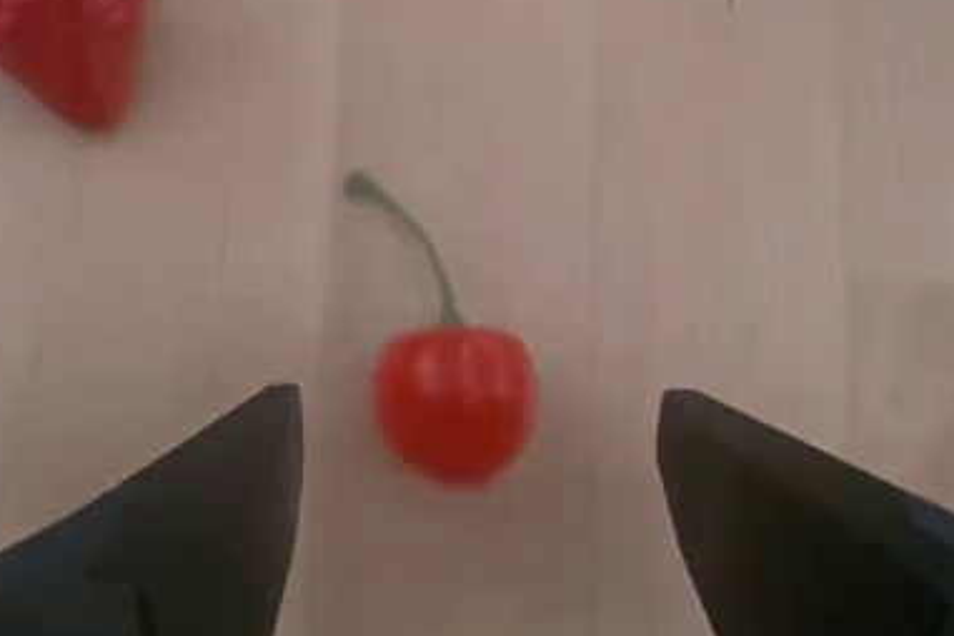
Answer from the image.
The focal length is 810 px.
**Suppose you tipped the photo onto its side so its top edge faced right. Which of the small red cherry located at [456, 399] or the strawberry located at [51, 1] would sit nearer the right edge?**
the strawberry

**In this photo, which way should my eyes move to go from the small red cherry located at [456, 399] to the strawberry located at [51, 1], right or left?**
left

**Scanning the camera image from right to left, does the strawberry located at [51, 1] show up earlier than the gripper?**
no

